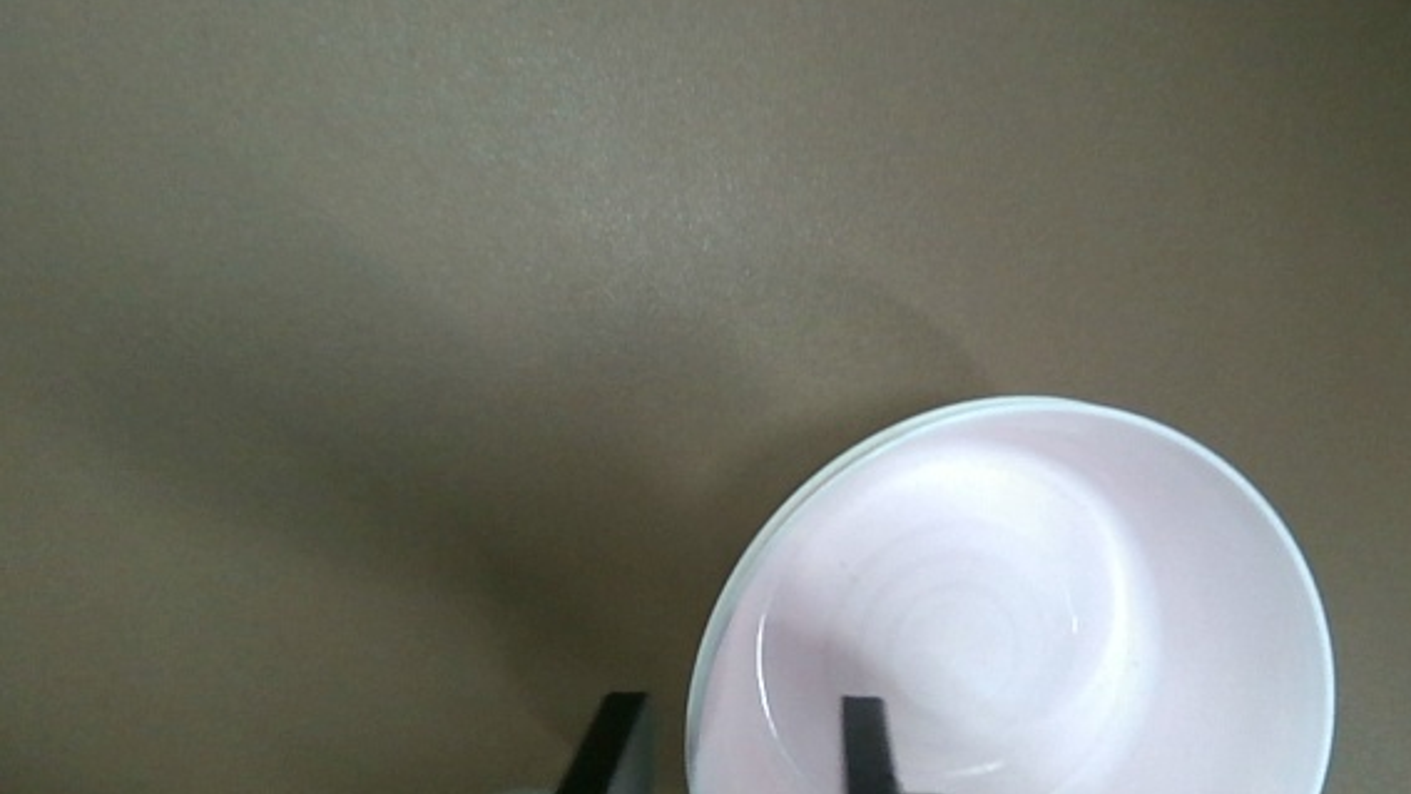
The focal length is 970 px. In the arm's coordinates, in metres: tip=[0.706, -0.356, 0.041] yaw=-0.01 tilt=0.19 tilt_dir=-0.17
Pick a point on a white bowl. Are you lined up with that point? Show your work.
White bowl: at (1081, 618)
Where the gripper would land: (727, 686)
Offset right in the picture ≈ 0.077 m
Offset up in the picture ≈ 0.006 m
Picture right, in the arm's axes = (cos(yaw), sin(yaw)) = (cos(-0.01), sin(-0.01)) = (1.000, -0.010)
Picture up, in the arm's axes = (-sin(yaw), cos(yaw)) = (0.010, 1.000)
Move = offset right * picture right + offset up * picture up = 0.077 * (1.000, -0.010) + 0.006 * (0.010, 1.000) = (0.077, 0.005) m
Goal = tip + move = (0.706, -0.356) + (0.077, 0.005) = (0.783, -0.351) m
Length of the move = sqrt(0.077^2 + 0.005^2) = 0.077 m
Lined up (within 0.02 m)? 0.077 >= 0.02, so no
